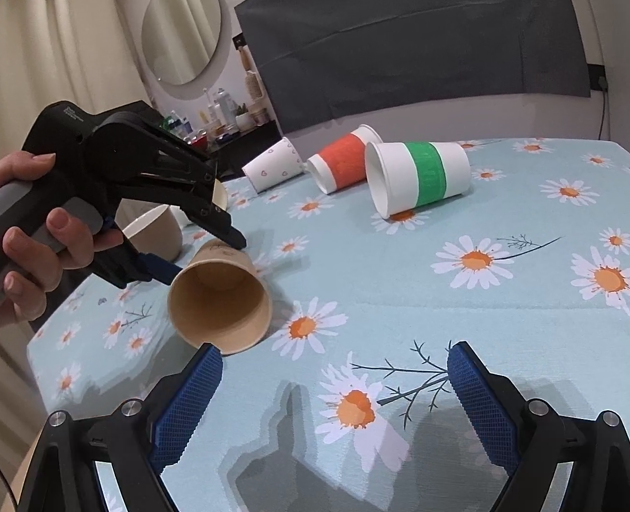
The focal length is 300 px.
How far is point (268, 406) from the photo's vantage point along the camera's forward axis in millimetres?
154

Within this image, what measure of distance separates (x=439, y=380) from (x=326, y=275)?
131mm

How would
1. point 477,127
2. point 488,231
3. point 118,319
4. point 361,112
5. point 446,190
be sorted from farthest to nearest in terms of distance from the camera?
point 361,112, point 477,127, point 118,319, point 446,190, point 488,231

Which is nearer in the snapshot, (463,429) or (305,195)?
(463,429)

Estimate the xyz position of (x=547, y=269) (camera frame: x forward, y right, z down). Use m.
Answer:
(0.159, 0.159, 0.008)

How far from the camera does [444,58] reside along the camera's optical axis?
707 millimetres

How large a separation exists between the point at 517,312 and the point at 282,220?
0.936 ft

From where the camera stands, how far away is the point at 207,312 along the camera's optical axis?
225 mm

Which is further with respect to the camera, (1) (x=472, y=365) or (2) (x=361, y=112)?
(2) (x=361, y=112)

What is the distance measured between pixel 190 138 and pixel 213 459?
1.394 meters

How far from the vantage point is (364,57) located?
0.819 m

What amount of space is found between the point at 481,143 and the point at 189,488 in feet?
1.741

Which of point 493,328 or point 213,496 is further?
point 493,328

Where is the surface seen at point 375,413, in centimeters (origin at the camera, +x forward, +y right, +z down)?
(13.1, 2.9, 7.8)

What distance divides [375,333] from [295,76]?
42.52 inches

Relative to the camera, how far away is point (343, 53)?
2.754 ft

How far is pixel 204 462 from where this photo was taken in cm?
13.0

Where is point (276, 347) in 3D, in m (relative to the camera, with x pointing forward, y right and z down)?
(0.193, -0.026, 0.061)

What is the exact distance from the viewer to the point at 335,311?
0.203 meters

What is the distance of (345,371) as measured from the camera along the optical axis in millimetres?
159

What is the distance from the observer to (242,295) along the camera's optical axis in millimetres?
240

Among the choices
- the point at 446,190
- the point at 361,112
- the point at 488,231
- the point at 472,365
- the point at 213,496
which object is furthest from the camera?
the point at 361,112

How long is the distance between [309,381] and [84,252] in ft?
0.516
